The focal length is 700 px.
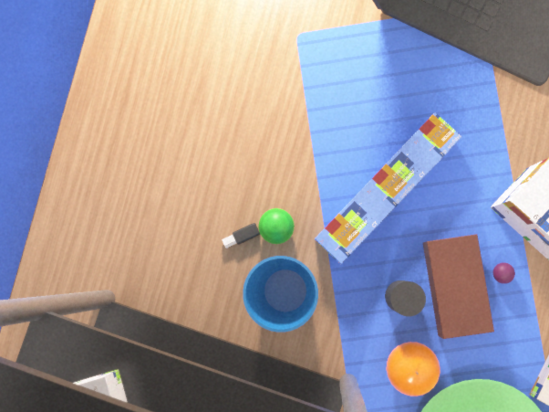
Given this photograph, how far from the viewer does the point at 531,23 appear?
0.844 m

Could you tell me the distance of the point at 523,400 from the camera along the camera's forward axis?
2.621 ft

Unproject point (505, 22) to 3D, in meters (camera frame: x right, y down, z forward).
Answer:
(0.282, -0.223, 0.846)

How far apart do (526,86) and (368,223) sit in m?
0.263

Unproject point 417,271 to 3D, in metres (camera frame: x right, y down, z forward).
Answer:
(0.172, 0.079, 0.838)

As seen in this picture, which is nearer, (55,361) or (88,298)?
(55,361)

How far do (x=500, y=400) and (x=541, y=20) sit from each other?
1.496 feet

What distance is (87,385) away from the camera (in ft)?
1.952

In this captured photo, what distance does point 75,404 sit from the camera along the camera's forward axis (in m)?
0.429

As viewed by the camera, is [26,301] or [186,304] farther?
[186,304]

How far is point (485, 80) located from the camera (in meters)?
0.853

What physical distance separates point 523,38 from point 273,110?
0.316m

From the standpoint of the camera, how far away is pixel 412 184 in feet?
2.650

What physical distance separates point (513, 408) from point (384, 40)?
466mm

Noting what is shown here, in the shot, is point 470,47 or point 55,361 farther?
point 470,47

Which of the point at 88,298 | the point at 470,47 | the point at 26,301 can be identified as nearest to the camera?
the point at 26,301

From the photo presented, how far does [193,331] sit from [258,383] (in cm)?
9.9

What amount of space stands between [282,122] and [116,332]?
326 millimetres

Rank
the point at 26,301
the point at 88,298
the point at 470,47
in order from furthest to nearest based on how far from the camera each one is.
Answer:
the point at 470,47, the point at 88,298, the point at 26,301

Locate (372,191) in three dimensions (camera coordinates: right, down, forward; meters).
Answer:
(0.114, -0.017, 0.810)

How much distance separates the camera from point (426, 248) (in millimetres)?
818

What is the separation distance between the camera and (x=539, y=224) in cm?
74.8

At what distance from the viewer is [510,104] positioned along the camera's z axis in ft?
2.784
